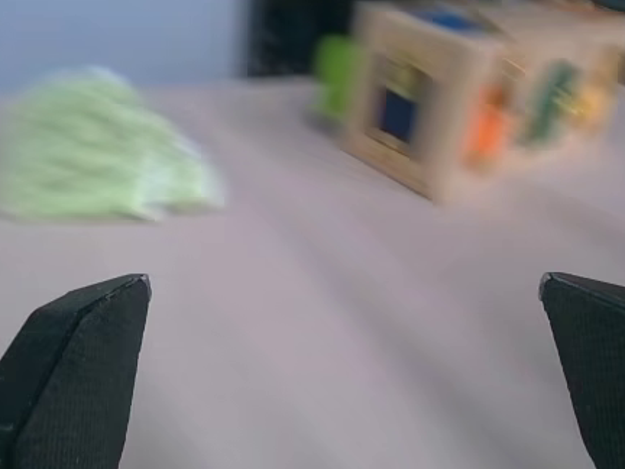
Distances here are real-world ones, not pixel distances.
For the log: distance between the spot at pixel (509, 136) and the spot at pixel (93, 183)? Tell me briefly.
Roughly 33.4 cm in a straight line.
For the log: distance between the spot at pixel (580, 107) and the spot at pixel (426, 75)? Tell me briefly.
Roughly 21.5 cm in a straight line.
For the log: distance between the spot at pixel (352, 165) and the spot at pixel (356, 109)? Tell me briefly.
Roughly 5.0 cm in a straight line.
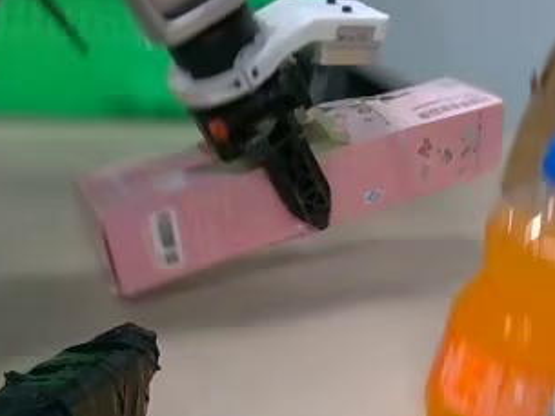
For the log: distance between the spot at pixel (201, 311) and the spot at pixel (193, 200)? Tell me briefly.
Roughly 6.4 cm in a straight line.
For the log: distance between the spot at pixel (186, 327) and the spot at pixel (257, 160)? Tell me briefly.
Roughly 9.9 cm in a straight line.
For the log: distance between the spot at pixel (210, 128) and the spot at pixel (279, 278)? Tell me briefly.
Roughly 11.1 cm in a straight line.
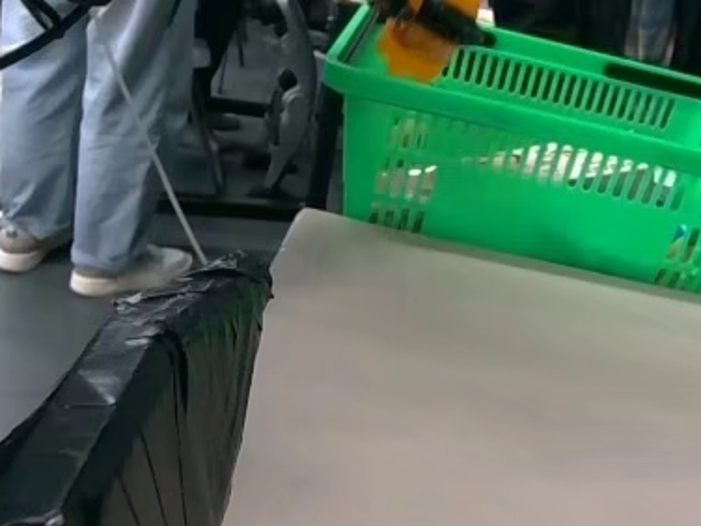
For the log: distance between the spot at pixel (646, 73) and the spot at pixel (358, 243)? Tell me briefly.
Roughly 39.4 cm in a straight line.
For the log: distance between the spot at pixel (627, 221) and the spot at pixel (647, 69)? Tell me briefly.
Roughly 24.7 cm in a straight line.
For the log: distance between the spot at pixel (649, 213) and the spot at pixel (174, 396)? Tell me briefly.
Roughly 57.1 cm in a straight line.
